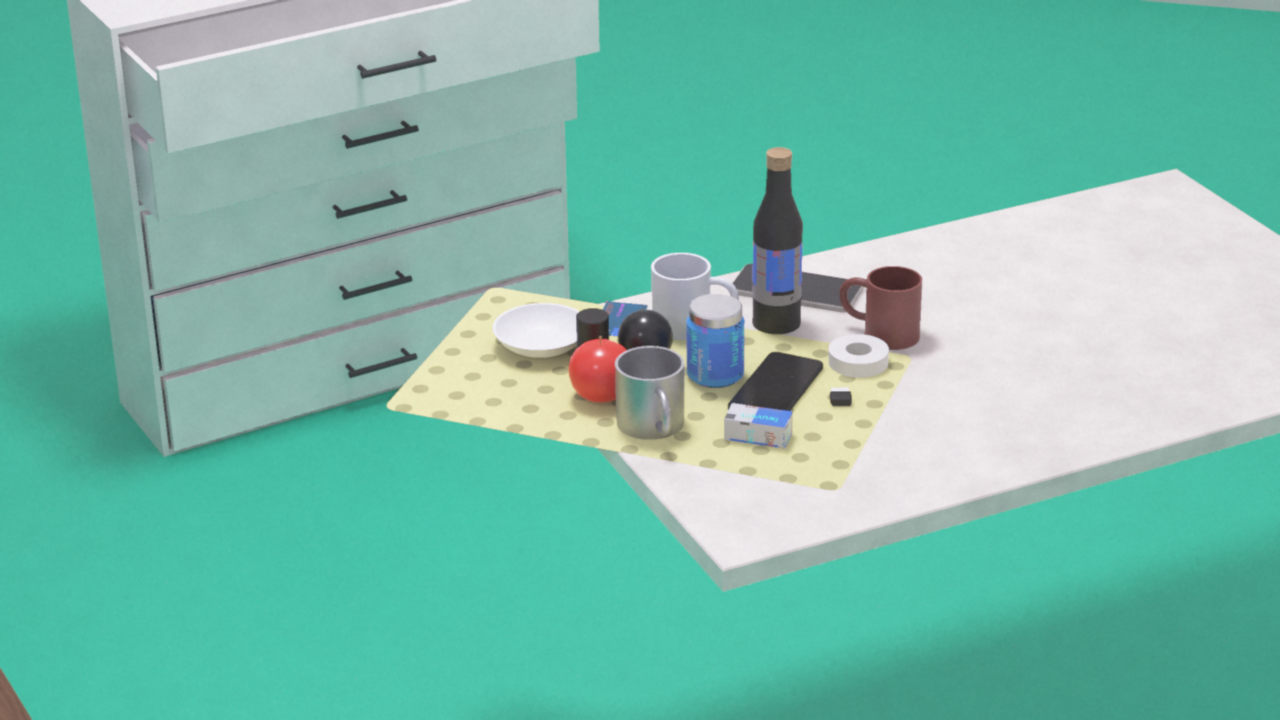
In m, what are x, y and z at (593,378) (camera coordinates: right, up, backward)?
(-0.054, -0.021, -2.923)

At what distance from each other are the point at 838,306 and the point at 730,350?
23.8 cm

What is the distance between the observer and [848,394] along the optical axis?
9.689 feet

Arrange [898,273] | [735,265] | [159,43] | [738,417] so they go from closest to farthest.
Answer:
[738,417] < [898,273] < [159,43] < [735,265]

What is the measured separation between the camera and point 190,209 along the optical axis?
376.6 centimetres

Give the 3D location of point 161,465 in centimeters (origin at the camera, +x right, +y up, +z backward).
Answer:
(-75.4, -16.6, -399.1)

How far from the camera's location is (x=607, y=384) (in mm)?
2926

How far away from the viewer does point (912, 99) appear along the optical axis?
5185mm

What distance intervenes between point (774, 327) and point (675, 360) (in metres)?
0.228

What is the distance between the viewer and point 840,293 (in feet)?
10.150

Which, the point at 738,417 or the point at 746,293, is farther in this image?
the point at 746,293

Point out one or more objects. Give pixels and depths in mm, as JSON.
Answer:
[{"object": "mug", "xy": [889, 305], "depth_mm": 3036}, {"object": "plug", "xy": [840, 397], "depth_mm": 2948}]

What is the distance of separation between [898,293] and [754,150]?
198.3 cm

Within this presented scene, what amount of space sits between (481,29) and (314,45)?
272 mm

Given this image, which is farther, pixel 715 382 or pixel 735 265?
pixel 735 265

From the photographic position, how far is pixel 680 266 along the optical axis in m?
3.120

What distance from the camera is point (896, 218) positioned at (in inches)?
185.57

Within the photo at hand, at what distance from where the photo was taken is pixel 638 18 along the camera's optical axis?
5.585 meters
